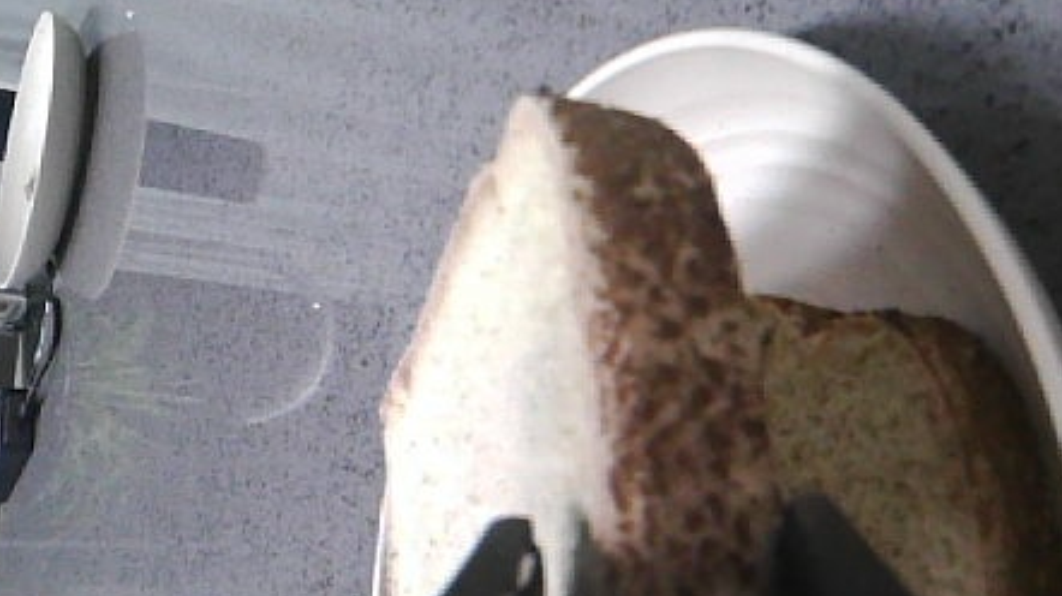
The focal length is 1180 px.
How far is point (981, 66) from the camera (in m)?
0.184
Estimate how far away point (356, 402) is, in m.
0.366
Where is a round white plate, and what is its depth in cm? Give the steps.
Position in the image: (46, 164)
Edges: (17, 287), (66, 22)
Size in pixels = sqrt((66 - 17)**2 + (287 - 22)**2) = 269 px
Actual size ~ 19.8 cm
Depth = focal length * actual size / size in pixels = 1180 * 19.8 / 269 = 86.9 cm
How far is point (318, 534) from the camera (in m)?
0.375
